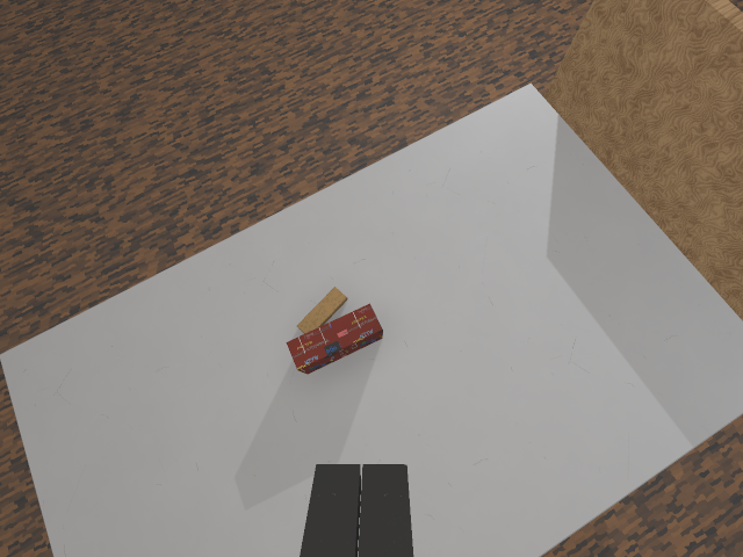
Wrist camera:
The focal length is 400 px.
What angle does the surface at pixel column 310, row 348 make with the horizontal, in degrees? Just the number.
0
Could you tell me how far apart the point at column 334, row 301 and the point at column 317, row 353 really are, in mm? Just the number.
87
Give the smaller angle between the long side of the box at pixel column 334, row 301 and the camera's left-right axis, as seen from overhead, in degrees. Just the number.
48
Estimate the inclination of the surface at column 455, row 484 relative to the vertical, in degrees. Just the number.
90
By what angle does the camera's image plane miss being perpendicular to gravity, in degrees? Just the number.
18
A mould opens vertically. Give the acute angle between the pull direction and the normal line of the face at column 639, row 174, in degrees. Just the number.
90
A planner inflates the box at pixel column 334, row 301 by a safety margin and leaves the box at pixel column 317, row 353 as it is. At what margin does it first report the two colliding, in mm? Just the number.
5
